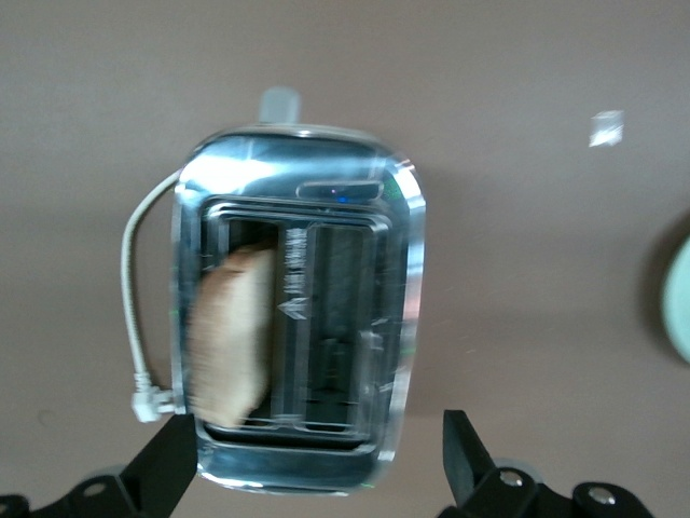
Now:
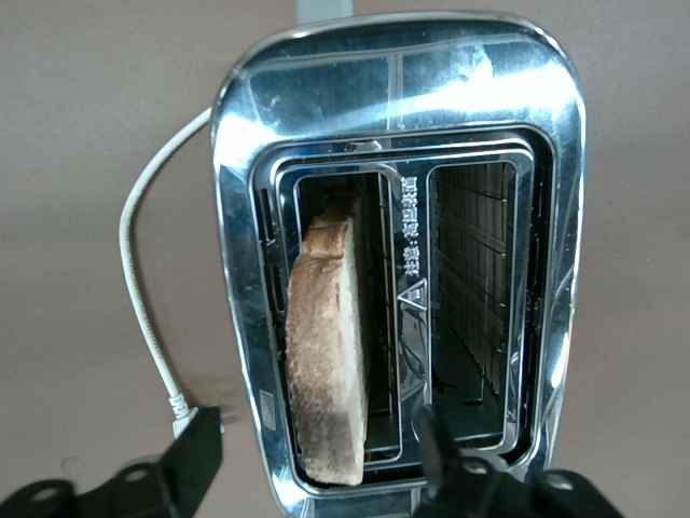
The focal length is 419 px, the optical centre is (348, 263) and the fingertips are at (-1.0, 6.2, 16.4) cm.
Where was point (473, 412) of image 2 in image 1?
[339, 410]
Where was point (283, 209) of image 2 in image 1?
[217, 236]
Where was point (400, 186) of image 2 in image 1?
[294, 233]
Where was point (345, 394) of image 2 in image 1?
[223, 356]
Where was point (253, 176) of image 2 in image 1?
[202, 212]
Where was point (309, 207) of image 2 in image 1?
[241, 241]
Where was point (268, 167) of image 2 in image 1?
[212, 209]
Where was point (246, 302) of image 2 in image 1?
[183, 292]
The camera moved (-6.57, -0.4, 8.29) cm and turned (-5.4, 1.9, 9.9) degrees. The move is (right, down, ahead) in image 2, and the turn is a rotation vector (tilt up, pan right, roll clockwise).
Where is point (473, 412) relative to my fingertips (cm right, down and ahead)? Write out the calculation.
Same point in image 1: (339, 410)
Lens distortion: small
With the camera's turn undone = (339, 410) rotated by (5.4, -1.9, -9.9) degrees = (347, 368)
Parallax in x = 347 - 473 = -126 px
Pixels from centre = 347 - 348 = -1 px
Depth = (focal length * move right - pixels from centre * move ahead) / parallax = (419 * (-6.57) - (-1) * 8.29) / (-126) = (-2752.83 - (-8.29)) / (-126) = -2744.54 / (-126) = 21.8 cm
Right of the camera = (x - centre x) * depth / focal length = (473 - 348) * 21.8 / 419 = 6.5 cm
Down from the camera = (y - centre y) * depth / focal length = (412 - 263) * 21.8 / 419 = 7.8 cm
Offset = (right, down, depth) - fingertips = (6.5, 7.8, 21.8) - (-1.0, 6.2, 16.4) = (7.5, 1.6, 5.4) cm
Between the fingers? no
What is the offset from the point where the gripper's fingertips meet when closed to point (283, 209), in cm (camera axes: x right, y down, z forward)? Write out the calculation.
Same point in image 1: (217, 236)
Lens distortion: small
With the camera's turn undone = (217, 236) rotated by (5.4, -1.9, -9.9) degrees = (194, 220)
Parallax in x = 194 - 283 = -89 px
Pixels from centre = 194 - 348 = -154 px
Depth = (focal length * move right - pixels from centre * move ahead) / parallax = (419 * (-6.57) - (-154) * 8.29) / (-89) = (-2752.83 - (-1276.66)) / (-89) = -1476.17 / (-89) = 16.6 cm
Right of the camera = (x - centre x) * depth / focal length = (283 - 348) * 16.6 / 419 = -2.6 cm
Down from the camera = (y - centre y) * depth / focal length = (209 - 263) * 16.6 / 419 = -2.1 cm
Offset = (right, down, depth) - fingertips = (-2.6, -2.1, 16.6) - (-1.0, 6.2, 16.4) = (-1.6, -8.3, 0.2) cm
Between the fingers? no
